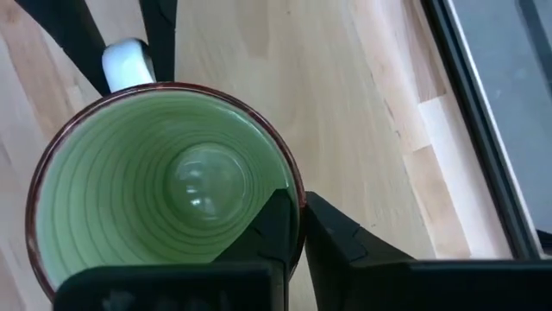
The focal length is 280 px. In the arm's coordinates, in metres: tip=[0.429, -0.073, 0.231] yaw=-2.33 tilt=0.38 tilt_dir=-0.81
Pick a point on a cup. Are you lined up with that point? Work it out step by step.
Cup: pixel (166, 164)
Where the gripper would land: (279, 174)
Error right in the picture: about -0.070 m
Error up in the picture: about 0.015 m
Picture right, in the arm's axes = (cos(yaw), sin(yaw)) = (cos(-2.33), sin(-2.33)) = (-0.688, -0.725)
Picture up, in the arm's axes = (-sin(yaw), cos(yaw)) = (0.725, -0.688)
Move = error right * picture right + error up * picture up = -0.070 * (-0.688, -0.725) + 0.015 * (0.725, -0.688) = (0.059, 0.040) m
Target = tip + move = (0.429, -0.073) + (0.059, 0.040) = (0.488, -0.033) m
Distance to move = sqrt(0.059^2 + 0.040^2) = 0.071 m
Lined up (within 0.02 m)? 0.071 >= 0.02, so no
